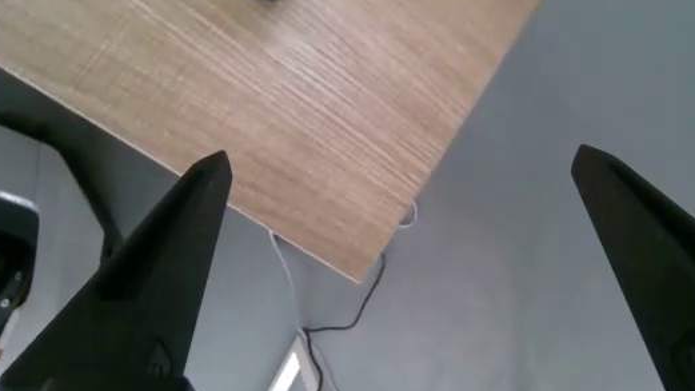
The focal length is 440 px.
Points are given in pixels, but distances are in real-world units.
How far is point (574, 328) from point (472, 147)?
615 millimetres

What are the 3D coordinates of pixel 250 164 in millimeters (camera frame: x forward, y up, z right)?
(251, 18, -55)

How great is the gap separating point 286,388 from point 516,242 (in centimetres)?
69.4

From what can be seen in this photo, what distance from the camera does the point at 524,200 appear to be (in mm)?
1163

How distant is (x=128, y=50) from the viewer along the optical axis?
0.23 m

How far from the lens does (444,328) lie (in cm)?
112.4

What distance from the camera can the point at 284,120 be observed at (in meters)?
0.25

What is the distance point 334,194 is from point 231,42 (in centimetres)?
10.4

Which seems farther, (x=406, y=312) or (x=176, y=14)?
(x=406, y=312)

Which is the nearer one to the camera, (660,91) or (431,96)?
(431,96)

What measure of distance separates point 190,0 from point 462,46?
0.542 ft

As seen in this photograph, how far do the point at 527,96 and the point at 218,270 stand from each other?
891 millimetres

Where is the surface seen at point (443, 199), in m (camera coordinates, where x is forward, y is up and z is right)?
(1.092, -0.010, 0.243)

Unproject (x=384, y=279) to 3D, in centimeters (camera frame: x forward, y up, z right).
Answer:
(106.2, -20.3, 9.2)

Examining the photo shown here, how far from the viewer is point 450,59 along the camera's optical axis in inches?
10.90

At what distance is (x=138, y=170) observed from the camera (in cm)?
90.9

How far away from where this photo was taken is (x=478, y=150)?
1.11m

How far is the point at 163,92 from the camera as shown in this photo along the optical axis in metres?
0.23

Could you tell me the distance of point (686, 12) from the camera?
48.40 inches

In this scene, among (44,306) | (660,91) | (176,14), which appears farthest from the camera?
(660,91)

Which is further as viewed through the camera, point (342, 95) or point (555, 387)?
point (555, 387)

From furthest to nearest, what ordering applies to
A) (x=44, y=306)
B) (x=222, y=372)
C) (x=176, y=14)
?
(x=222, y=372), (x=44, y=306), (x=176, y=14)

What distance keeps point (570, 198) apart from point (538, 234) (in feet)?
0.47
